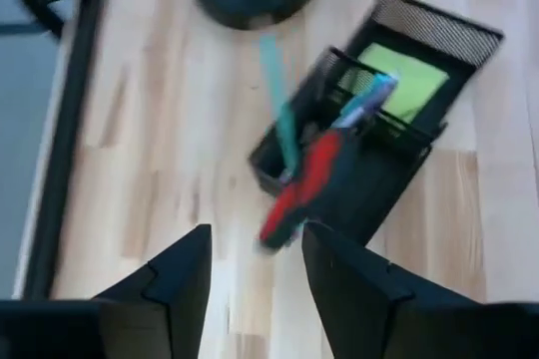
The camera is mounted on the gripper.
Operator: How far is the blue pen @ (369, 98) beyond where the jaws currently end, along the gripper axis?
Robot: 12.0 cm.
Operator: How much lateral travel brings the tool tip in line with the blue pen @ (369, 98)?
Robot: Right 8.1 cm.
Operator: how far is the blue pen @ (369, 98) off the gripper line vertically in the hand cam
Robot: Up 3.6 cm.
